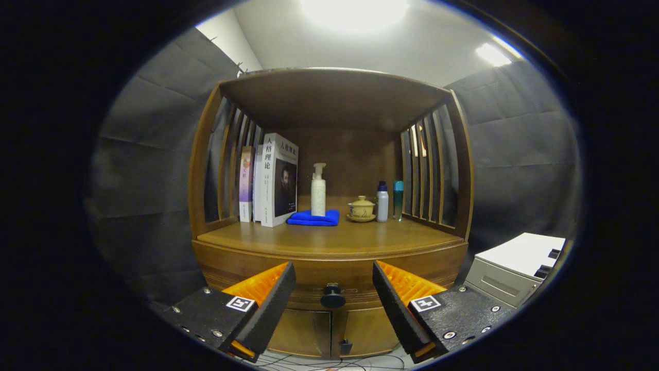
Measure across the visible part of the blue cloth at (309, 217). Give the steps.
True size: about 13.2 cm
Edges: (290, 217), (339, 217)
Size in the image = 339 - 290 = 49 px
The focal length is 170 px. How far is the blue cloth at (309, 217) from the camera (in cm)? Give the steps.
Depth = focal length * true size / size in the image = 170 * 13.2 / 49 = 45.8 cm
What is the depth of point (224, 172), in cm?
34.2
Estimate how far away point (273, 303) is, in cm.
8.1
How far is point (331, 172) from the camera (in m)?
0.602
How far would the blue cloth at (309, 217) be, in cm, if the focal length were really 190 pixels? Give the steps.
Depth = focal length * true size / size in the image = 190 * 13.2 / 49 = 51.2 cm
